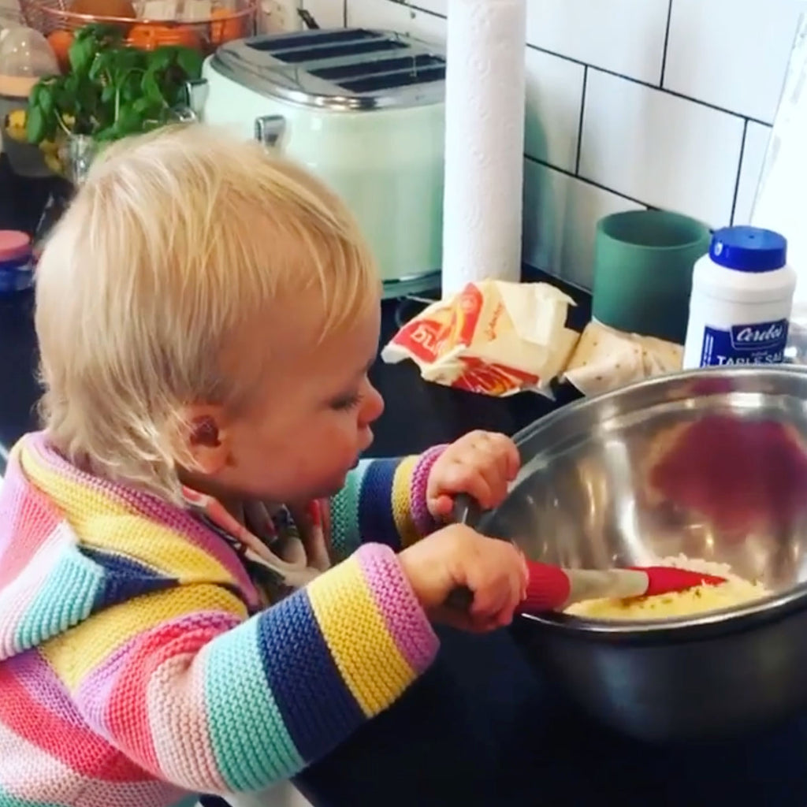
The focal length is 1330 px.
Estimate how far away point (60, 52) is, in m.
1.50
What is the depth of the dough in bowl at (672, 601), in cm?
77.7
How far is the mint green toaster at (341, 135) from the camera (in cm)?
116.6
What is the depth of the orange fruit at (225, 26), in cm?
146.4
